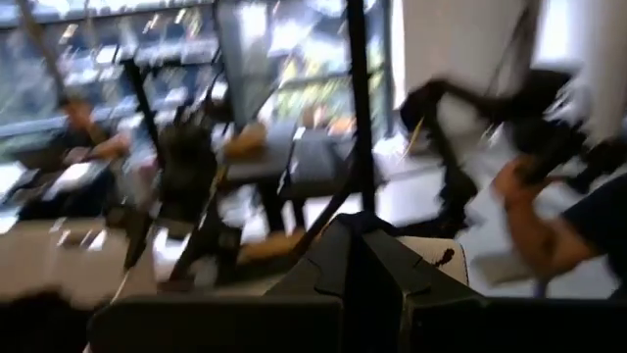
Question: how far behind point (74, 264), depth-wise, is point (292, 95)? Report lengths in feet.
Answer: 7.3 feet.

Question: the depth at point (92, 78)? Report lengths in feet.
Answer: 8.9 feet.

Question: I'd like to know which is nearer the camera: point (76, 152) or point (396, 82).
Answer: Point (76, 152).

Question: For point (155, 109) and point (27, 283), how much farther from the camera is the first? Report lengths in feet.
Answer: 1.1 feet.

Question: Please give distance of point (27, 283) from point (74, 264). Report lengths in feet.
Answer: 0.3 feet.

